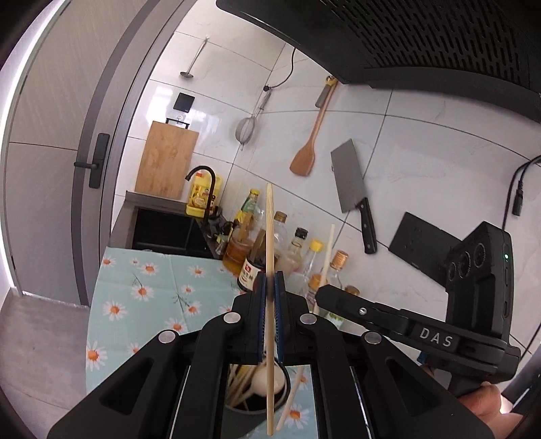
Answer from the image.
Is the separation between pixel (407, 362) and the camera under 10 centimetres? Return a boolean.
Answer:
True
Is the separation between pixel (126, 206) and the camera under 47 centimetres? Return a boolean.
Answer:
False
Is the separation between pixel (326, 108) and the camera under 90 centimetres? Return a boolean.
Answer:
True
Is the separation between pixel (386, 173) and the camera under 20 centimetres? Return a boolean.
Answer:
False
